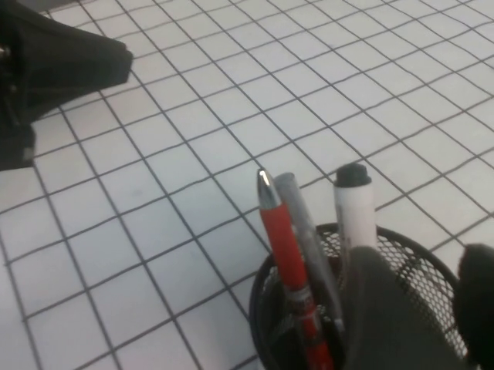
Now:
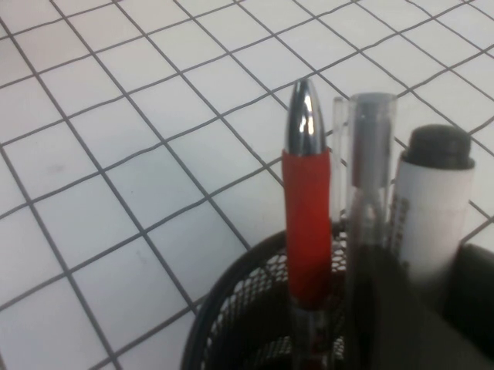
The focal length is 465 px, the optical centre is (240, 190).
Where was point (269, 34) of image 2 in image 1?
[294, 97]
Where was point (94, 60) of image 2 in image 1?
[163, 117]
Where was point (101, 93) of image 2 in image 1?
[168, 141]
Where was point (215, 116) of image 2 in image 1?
[250, 157]
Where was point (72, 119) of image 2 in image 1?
[147, 158]
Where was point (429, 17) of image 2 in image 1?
[422, 84]
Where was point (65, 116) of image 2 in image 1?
[143, 157]
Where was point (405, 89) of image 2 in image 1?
[396, 140]
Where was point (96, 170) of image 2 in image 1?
[163, 194]
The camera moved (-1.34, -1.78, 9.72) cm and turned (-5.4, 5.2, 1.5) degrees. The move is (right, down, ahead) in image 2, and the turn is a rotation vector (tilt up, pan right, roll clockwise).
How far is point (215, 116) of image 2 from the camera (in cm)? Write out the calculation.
In image 1: (250, 157)
Lens distortion: small
With the camera's turn undone = (250, 157) rotated by (5.4, -5.2, -1.5) degrees = (206, 113)
Shift in x = 206 − 215 = -9 px, too small to triangulate
Estimated depth ≈ 29.0 cm
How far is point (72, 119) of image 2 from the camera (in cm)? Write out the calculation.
In image 1: (147, 158)
Lens distortion: small
With the camera's turn undone = (147, 158) rotated by (5.4, -5.2, -1.5) degrees = (99, 115)
Shift in x = 99 − 72 = 27 px
Pixels from centre = 99 − 240 = -141 px
Depth = (focal length × move right − pixels from centre × move ahead) / shift = (465 × (-1.34) − (-141) × 9.72) / 27 = (-623.1 − (-1370.52)) / 27 = 747.42 / 27 = 27.7 cm
